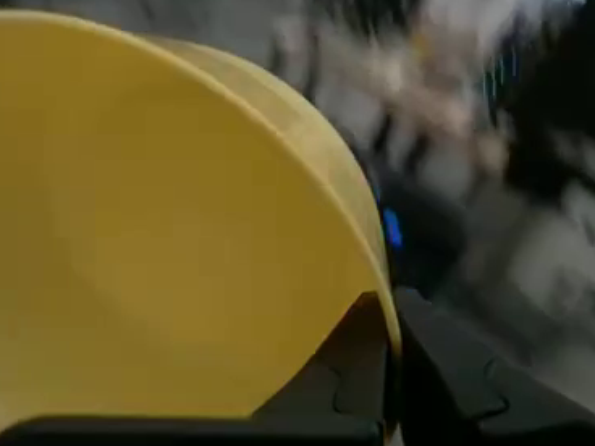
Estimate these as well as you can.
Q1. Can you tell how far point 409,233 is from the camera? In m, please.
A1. 2.41

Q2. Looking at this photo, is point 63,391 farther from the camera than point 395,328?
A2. Yes

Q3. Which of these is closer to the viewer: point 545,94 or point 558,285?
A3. point 545,94

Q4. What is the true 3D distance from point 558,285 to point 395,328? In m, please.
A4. 3.26

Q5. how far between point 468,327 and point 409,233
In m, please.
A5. 0.67

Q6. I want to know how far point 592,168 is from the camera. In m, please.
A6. 2.48

